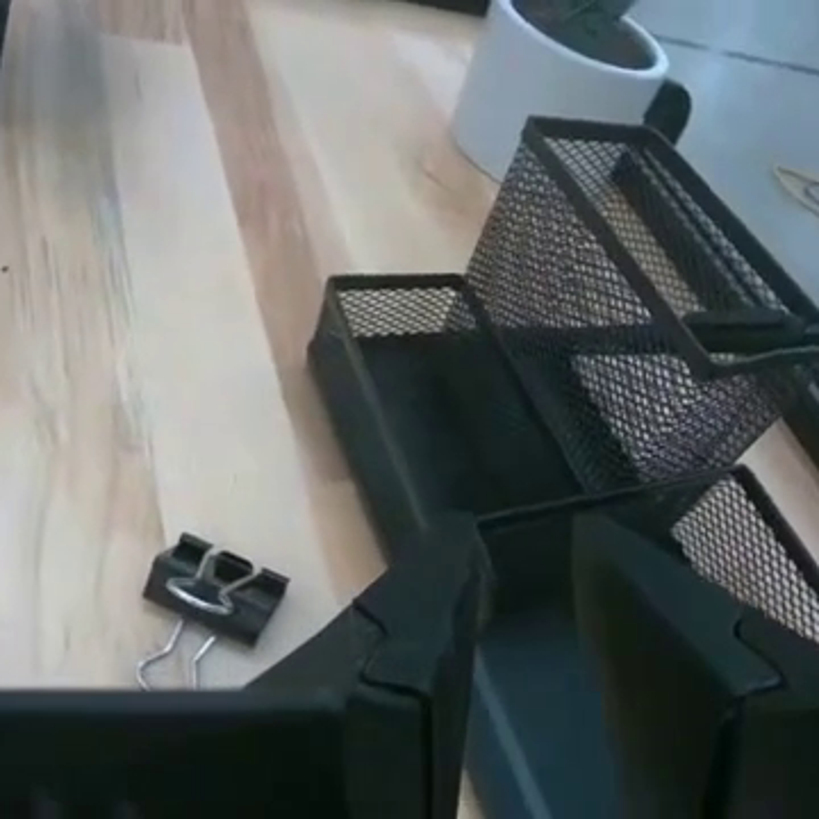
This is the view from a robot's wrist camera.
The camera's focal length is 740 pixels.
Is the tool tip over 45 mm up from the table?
Yes

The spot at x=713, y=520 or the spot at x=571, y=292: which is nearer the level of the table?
spot at x=713, y=520

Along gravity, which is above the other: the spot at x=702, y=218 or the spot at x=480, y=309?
spot at x=702, y=218

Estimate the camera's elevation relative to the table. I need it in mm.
197

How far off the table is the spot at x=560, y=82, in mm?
61

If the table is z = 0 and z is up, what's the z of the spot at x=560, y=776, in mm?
0

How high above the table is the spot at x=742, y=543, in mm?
33

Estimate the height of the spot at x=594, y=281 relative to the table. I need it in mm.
84

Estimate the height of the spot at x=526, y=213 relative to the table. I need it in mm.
79

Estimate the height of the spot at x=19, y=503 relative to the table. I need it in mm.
0

